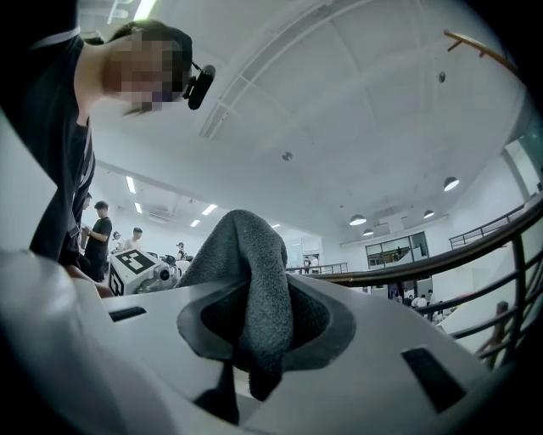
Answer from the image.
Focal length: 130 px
Distance between the spot at (352,212) and the spot at (164,127) please Answer: A string stretched from the spot at (352,212) to the spot at (164,127) would measure 6.92 m.
Is the spot at (197,149) at less than 4 m from the camera? Yes or no? Answer: Yes
what depth is the spot at (352,212) at Answer: From the look of it, the spot at (352,212) is 5.19 m from the camera.
Need the camera-distance difference: the spot at (355,238) minus the spot at (164,127). Answer: Seen from the camera, the spot at (355,238) lies further off than the spot at (164,127) by about 4.41 m.
Let me know the depth of the spot at (198,183). Answer: The spot at (198,183) lies at roughly 2.14 m from the camera.
